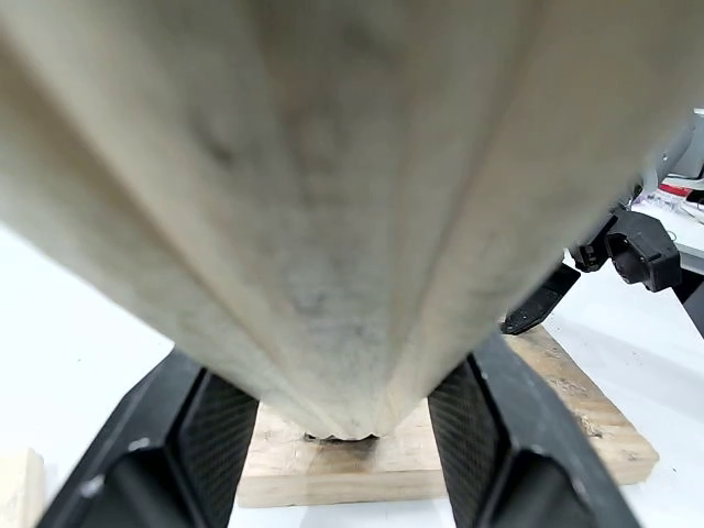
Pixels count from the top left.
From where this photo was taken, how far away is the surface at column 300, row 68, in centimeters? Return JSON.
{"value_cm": 2.9}

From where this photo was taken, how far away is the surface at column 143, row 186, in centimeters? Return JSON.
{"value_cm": 3.7}

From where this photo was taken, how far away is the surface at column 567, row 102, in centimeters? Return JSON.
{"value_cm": 3.3}

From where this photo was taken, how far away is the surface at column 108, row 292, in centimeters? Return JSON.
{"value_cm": 4.5}

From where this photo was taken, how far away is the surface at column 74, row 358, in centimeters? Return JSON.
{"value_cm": 19.7}

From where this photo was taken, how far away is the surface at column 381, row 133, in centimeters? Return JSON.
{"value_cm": 3.3}

